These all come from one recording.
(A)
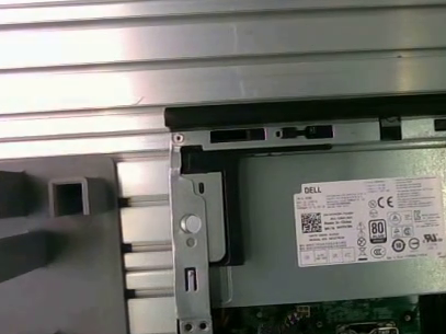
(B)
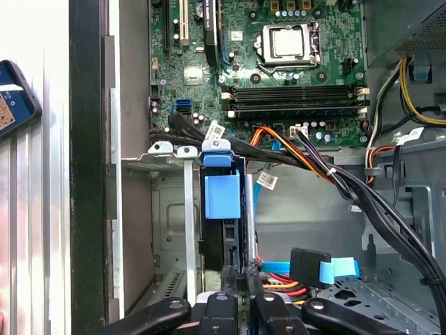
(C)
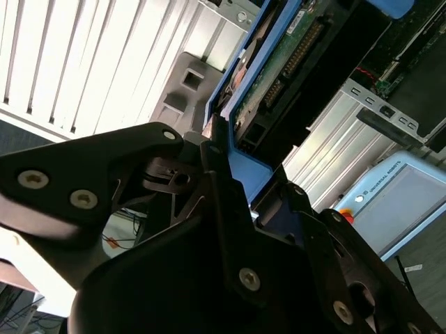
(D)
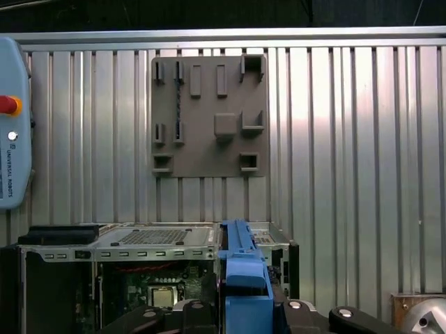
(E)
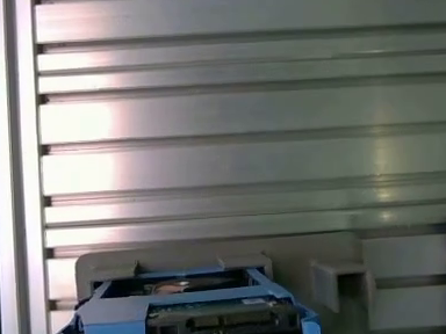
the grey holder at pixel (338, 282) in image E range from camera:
13.4 inches.
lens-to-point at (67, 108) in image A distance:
15.1 inches.
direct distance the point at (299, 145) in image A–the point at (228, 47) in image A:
7.7 inches.
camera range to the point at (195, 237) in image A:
8.2 inches.
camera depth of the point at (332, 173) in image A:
8.6 inches.
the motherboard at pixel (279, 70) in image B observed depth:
12.3 inches.
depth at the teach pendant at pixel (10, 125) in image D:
18.0 inches.
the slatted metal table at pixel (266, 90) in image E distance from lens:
14.1 inches.
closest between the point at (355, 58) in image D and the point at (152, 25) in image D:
The point at (355, 58) in image D.
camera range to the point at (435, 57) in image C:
16.2 inches.
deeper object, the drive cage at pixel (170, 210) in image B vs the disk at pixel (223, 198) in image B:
The drive cage.
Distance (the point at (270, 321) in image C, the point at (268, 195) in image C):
2.9 inches.
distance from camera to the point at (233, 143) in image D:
19.3 inches.
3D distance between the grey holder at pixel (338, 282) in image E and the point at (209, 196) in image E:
4.4 inches.
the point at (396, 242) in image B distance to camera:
7.8 inches.
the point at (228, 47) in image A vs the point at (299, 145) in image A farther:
The point at (228, 47) in image A.
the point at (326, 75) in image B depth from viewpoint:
12.2 inches.
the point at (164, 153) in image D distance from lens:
17.9 inches.
